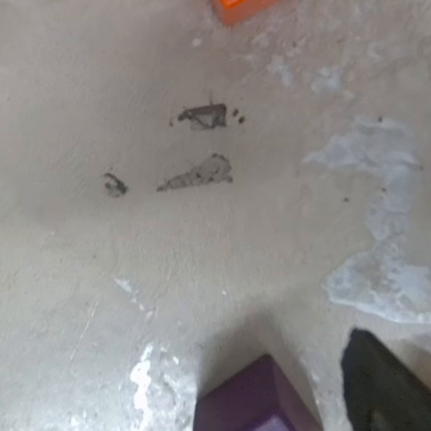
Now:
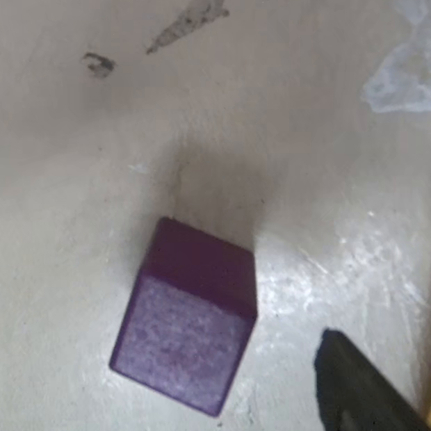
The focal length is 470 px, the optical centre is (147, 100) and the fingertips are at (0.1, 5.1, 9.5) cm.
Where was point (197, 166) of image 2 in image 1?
[173, 299]
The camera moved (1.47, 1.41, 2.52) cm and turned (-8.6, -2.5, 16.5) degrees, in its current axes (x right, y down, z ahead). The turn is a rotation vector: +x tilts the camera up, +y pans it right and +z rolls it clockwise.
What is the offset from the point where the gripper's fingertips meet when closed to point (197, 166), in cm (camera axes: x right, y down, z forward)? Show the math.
In image 1: (173, 299)
Lens distortion: small, but non-square pixels can throw off triangulation
Estimated depth ≈ 13.8 cm
Right of the camera = (x − centre x) × depth / focal length = (197 − 147) × 13.8 / 470 = 1.5 cm
Down from the camera = (y − centre y) × depth / focal length = (166 − 100) × 13.8 / 470 = 1.9 cm
From the fingertips = (right, down, depth) − fingertips = (1.5, 1.9, 13.8) − (0.1, 5.1, 9.5) = (1.4, -3.2, 4.3) cm
Would closing now pinch that exact spot? no
